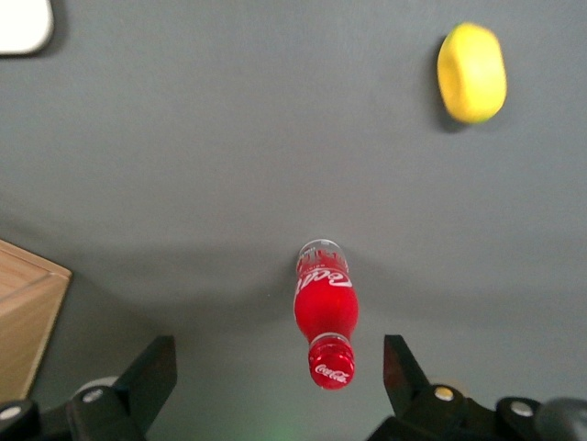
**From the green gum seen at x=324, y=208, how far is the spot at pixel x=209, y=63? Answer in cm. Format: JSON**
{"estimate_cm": null}

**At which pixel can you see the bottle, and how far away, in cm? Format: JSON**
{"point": [326, 311], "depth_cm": 24.3}

